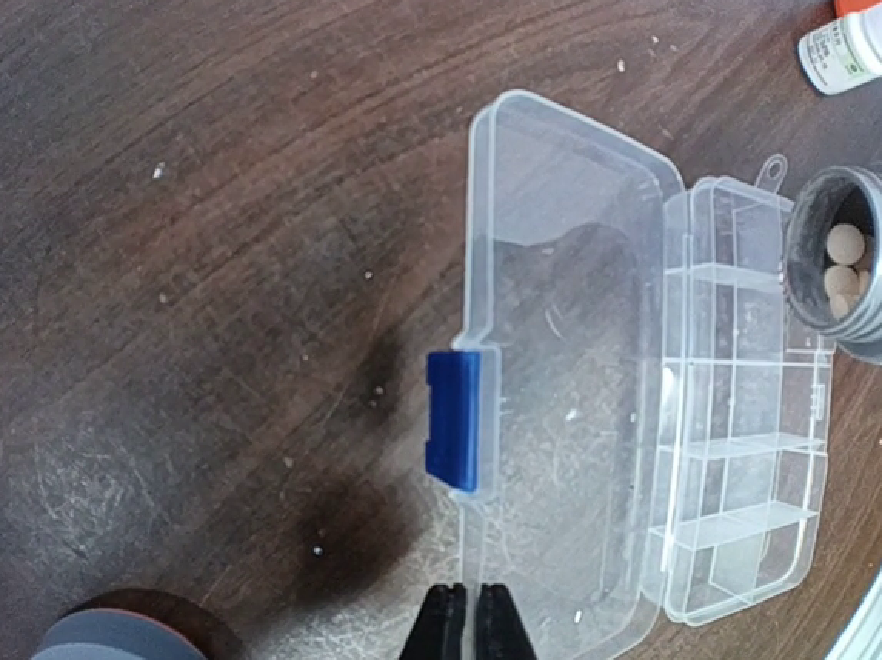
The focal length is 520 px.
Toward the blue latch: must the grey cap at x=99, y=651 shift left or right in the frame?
right
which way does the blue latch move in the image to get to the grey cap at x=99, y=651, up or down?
down
